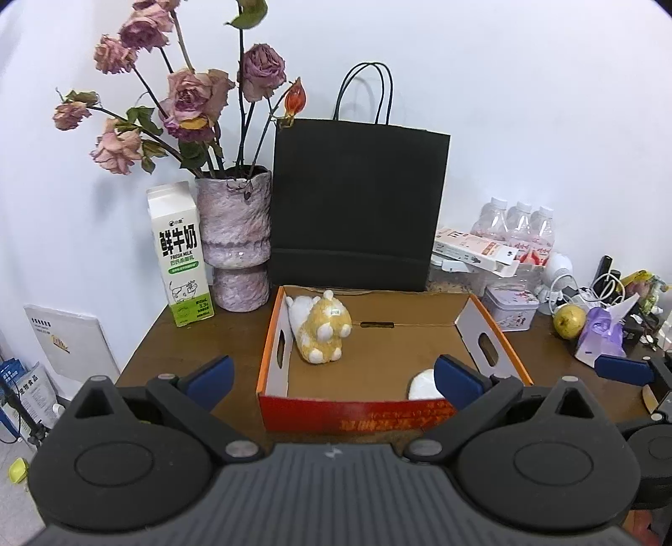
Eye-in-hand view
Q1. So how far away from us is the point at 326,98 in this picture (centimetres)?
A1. 47.2cm.

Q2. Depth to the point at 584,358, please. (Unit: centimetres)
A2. Roughly 43.7cm.

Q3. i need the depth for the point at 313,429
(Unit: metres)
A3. The point at 313,429 sits about 0.328m away.

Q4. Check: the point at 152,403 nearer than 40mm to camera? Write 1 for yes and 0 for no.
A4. 0

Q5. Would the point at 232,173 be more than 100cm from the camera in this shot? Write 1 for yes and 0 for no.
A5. 0

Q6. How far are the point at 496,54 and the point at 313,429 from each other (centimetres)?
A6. It's about 67.6cm.

